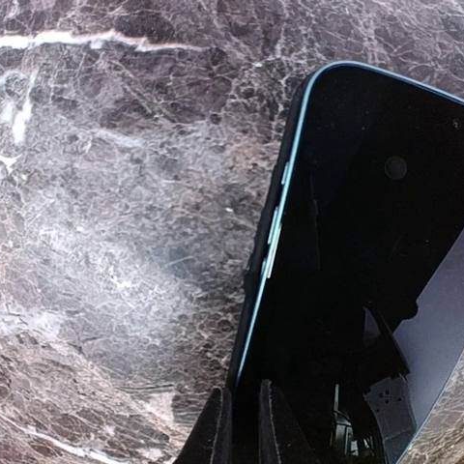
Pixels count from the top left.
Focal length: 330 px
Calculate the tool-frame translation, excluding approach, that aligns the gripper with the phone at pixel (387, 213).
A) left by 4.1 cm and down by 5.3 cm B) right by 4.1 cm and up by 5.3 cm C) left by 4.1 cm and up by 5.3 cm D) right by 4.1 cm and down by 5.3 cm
B) right by 4.1 cm and up by 5.3 cm

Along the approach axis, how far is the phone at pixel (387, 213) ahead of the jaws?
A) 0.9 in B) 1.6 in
A) 0.9 in

